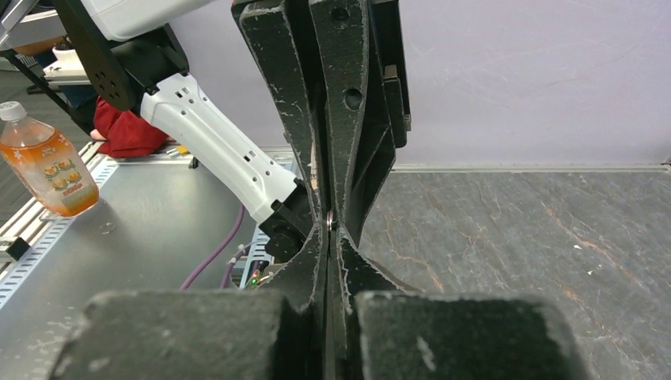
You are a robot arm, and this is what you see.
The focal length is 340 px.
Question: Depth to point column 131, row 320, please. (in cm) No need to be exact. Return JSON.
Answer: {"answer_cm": 3}

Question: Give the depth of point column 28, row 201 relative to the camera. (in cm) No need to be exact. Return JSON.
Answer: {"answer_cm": 66}

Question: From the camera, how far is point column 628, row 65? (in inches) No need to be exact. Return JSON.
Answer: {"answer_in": 23}

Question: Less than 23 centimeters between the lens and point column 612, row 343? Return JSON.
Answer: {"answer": false}

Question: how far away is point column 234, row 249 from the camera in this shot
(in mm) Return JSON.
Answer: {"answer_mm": 546}

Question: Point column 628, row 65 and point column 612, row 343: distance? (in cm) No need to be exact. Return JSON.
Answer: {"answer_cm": 48}

